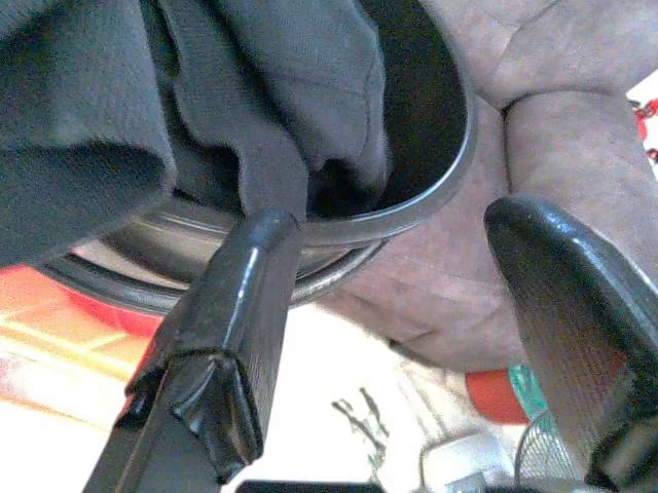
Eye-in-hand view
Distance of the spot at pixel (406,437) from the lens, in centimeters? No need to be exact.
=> The estimated depth of the spot at pixel (406,437) from the camera is 90cm.
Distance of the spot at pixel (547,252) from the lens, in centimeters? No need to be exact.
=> The estimated depth of the spot at pixel (547,252) from the camera is 8cm.
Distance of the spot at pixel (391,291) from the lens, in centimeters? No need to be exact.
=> The estimated depth of the spot at pixel (391,291) from the camera is 68cm.
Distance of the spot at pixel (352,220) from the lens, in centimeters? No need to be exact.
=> The estimated depth of the spot at pixel (352,220) from the camera is 17cm.
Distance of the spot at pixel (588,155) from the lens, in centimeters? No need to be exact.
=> The estimated depth of the spot at pixel (588,155) from the camera is 73cm.
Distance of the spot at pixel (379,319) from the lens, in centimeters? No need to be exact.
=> The estimated depth of the spot at pixel (379,319) from the camera is 83cm.
